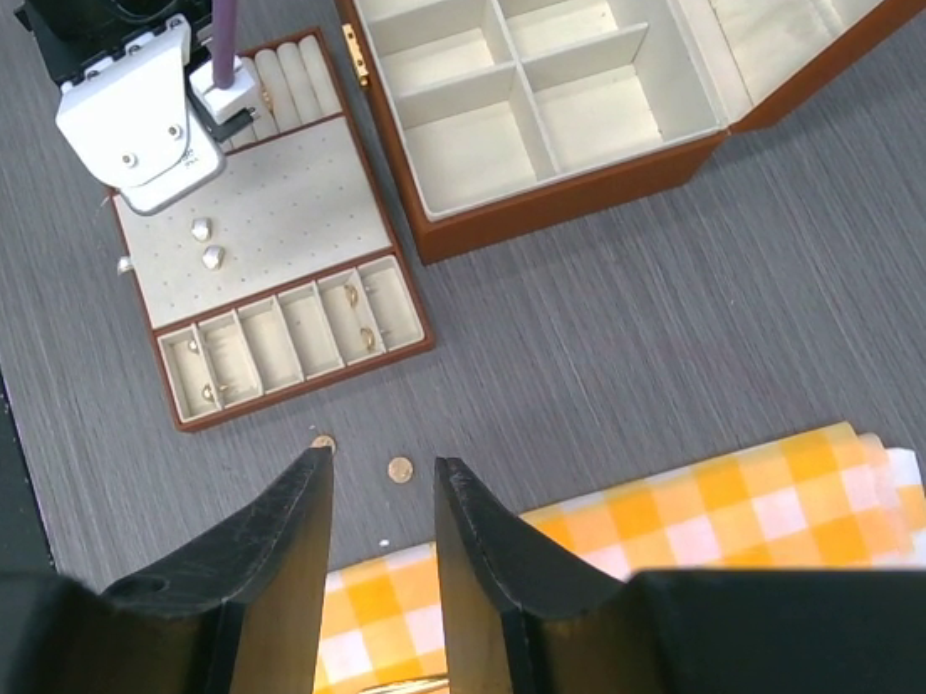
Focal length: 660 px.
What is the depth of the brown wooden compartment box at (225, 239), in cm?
38.8
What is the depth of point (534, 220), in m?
0.38
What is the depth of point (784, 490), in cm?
37.1
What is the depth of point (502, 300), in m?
0.40
